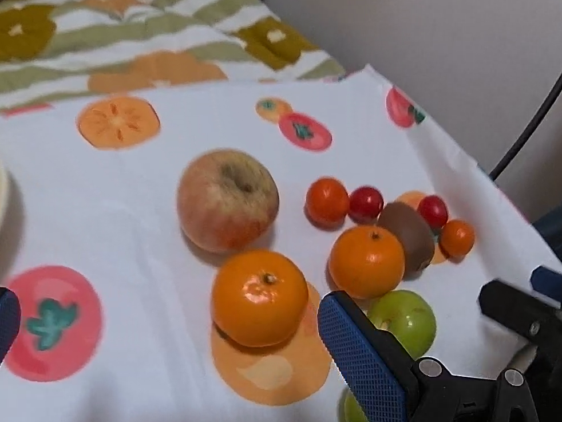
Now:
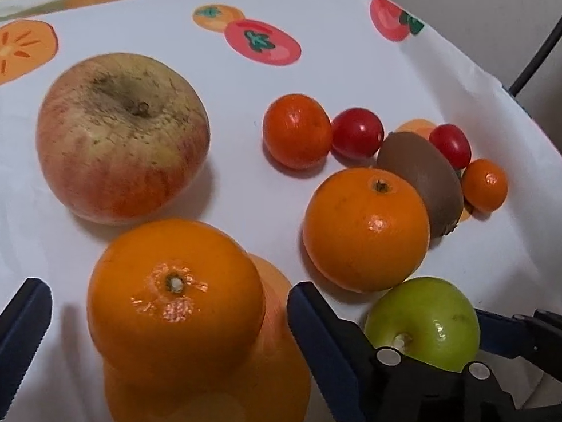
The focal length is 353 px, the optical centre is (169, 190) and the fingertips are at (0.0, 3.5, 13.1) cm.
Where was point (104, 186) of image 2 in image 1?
[228, 230]
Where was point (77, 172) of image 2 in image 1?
[213, 221]
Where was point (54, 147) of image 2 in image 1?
[201, 205]
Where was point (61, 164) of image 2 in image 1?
[204, 215]
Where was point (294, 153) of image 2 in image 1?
[325, 215]
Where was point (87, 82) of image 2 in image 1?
[218, 169]
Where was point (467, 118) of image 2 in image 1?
[450, 189]
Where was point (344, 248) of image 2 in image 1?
[352, 271]
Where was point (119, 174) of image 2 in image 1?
[237, 223]
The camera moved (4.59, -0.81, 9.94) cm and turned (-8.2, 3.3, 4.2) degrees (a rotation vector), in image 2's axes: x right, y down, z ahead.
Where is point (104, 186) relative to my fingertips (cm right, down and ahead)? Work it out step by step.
Same point in image 1: (228, 230)
Lens distortion: small
With the camera's turn undone = (228, 230) rotated by (8.2, -3.3, -4.2) degrees = (208, 176)
Shift in x = 208 − 104 = 104 px
Pixels from centre = 208 − 169 = 39 px
Depth = (focal length × move right − pixels from centre × move ahead) ÷ shift = (353 × 4.59 − 39 × 9.94) ÷ 104 = (1620.27 − 387.66) ÷ 104 = 1232.61 ÷ 104 = 11.9 cm
Right of the camera = (x − centre x) × depth ÷ focal length = (104 − 169) × 11.9 ÷ 353 = -2.2 cm
Down from the camera = (y − centre y) × depth ÷ focal length = (186 − 190) × 11.9 ÷ 353 = -0.1 cm
Offset = (right, down, depth) − fingertips = (-2.2, -0.1, 11.9) − (0.0, 3.5, 13.1) = (-2.2, -3.6, -1.2) cm
If I closed now, would that point be between the fingertips? no
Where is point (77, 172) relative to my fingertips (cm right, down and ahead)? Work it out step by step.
Same point in image 1: (213, 221)
Lens distortion: small
With the camera's turn undone = (213, 221) rotated by (8.2, -3.3, -4.2) degrees = (193, 168)
Shift in x = 193 − 77 = 116 px
Pixels from centre = 193 − 169 = 24 px
Depth = (focal length × move right − pixels from centre × move ahead) ÷ shift = (353 × 4.59 − 24 × 9.94) ÷ 116 = (1620.27 − 238.56) ÷ 116 = 1381.71 ÷ 116 = 11.9 cm
Right of the camera = (x − centre x) × depth ÷ focal length = (77 − 169) × 11.9 ÷ 353 = -3.1 cm
Down from the camera = (y − centre y) × depth ÷ focal length = (172 − 190) × 11.9 ÷ 353 = -0.6 cm
Offset = (right, down, depth) − fingertips = (-3.1, -0.6, 11.9) − (0.0, 3.5, 13.1) = (-3.1, -4.1, -1.2) cm
If I closed now, would that point be between the fingertips? no
